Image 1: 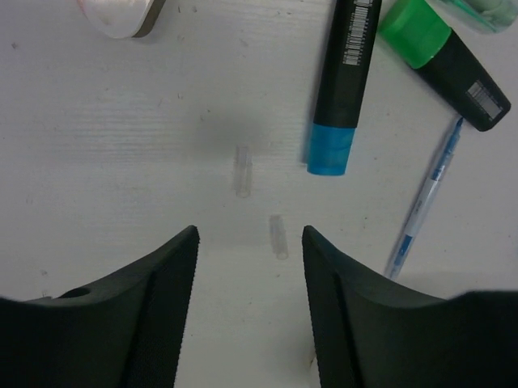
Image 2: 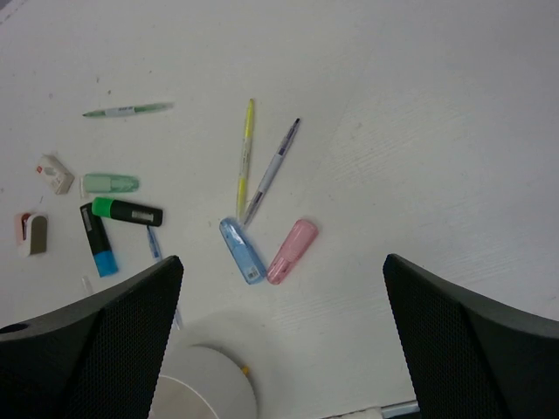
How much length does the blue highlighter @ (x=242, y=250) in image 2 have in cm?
8.6 cm
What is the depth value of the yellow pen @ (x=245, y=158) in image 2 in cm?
40.8 cm
